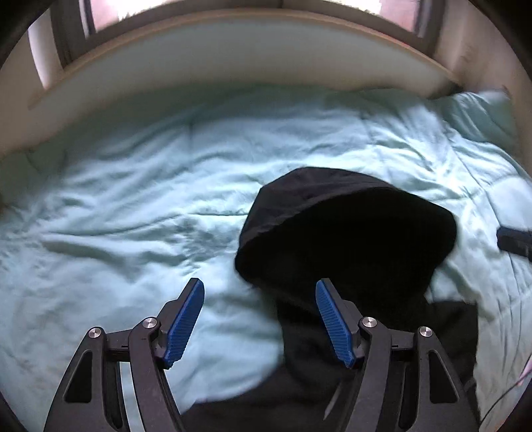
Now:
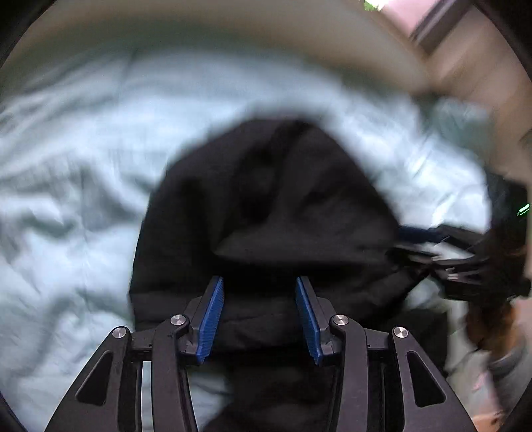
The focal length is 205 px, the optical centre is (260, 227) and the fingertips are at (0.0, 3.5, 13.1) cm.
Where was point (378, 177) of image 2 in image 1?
[406, 185]
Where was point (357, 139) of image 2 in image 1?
[382, 155]
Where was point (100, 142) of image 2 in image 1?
[192, 205]
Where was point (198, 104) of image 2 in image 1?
[253, 167]
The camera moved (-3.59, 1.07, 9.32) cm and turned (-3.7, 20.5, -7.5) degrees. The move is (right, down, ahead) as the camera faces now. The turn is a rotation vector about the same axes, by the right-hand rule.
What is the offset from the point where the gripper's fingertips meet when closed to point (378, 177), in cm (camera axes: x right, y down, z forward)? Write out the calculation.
Same point in image 1: (406, 185)
Lens distortion: too large to triangulate
Estimated depth: about 25.4 cm
Right of the camera: about 16.9 cm
Down from the camera: about -7.2 cm
Offset = (right, down, depth) - fingertips = (16.9, -7.2, 25.4) - (0.0, 3.5, 13.1) = (16.9, -10.7, 12.3) cm
Between the fingers? no
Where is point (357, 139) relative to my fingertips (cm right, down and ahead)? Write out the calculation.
Same point in image 1: (382, 155)
Lens distortion: too large to triangulate
Estimated depth: about 26.4 cm
Right of the camera: about 14.5 cm
Down from the camera: about -13.3 cm
Offset = (right, down, depth) - fingertips = (14.5, -13.3, 26.4) - (0.0, 3.5, 13.1) = (14.5, -16.8, 13.3) cm
Between the fingers? no
